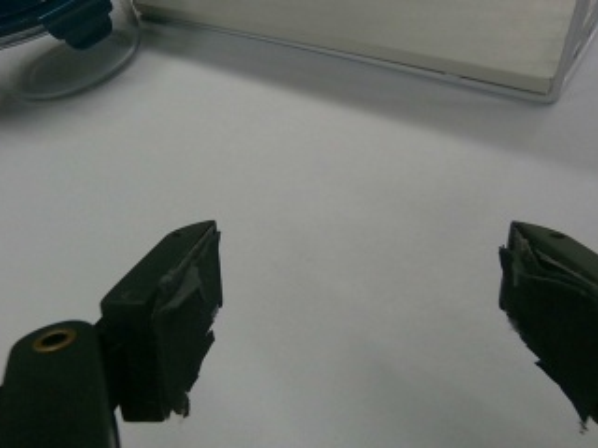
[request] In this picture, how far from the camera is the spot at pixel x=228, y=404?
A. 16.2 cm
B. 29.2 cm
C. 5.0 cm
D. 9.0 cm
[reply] A
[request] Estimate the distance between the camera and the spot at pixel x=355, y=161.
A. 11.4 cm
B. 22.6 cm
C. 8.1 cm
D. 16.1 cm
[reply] B
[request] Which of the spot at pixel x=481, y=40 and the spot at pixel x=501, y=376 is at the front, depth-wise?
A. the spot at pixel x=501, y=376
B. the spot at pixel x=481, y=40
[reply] A
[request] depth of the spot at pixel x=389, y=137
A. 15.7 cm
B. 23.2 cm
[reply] B
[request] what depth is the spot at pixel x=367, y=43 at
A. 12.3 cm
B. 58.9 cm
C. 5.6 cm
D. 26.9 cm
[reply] D
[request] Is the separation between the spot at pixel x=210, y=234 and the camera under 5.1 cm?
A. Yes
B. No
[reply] B
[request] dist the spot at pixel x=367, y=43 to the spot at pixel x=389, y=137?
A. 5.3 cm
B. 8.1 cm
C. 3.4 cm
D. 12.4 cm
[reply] B
